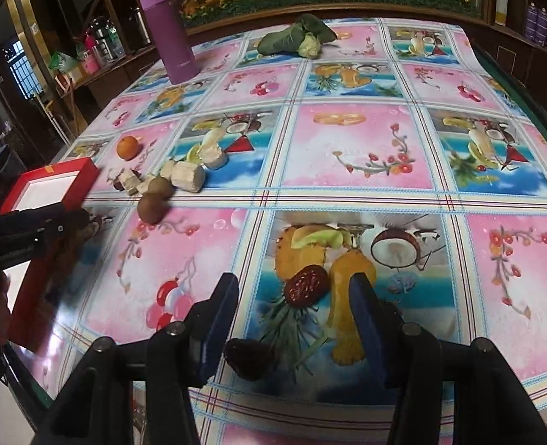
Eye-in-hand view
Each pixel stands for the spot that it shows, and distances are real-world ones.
direct distance the spot at pixel [292, 153]–the spot at pixel [357, 410] - 0.20 m
the spot at pixel [259, 137] z distance from camera - 0.26 m
range offset the spot at pixel [261, 256] behind the spot at pixel [220, 414] - 0.06 m
nearer to lens (the spot at pixel [107, 70] / the spot at pixel [357, 410]) - the spot at pixel [357, 410]
the spot at pixel [292, 153] distance to camera - 0.23 m
the spot at pixel [329, 377] range from camera - 0.12 m
